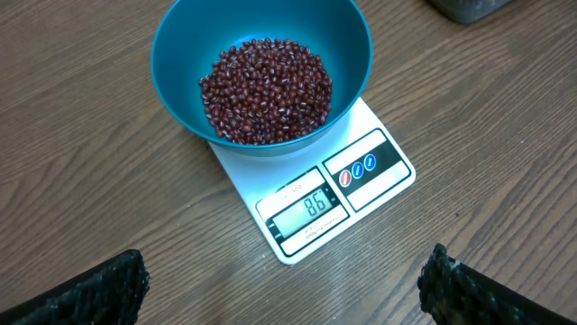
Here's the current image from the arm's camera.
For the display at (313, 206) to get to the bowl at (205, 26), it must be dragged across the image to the left.
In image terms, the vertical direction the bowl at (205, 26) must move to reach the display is down.
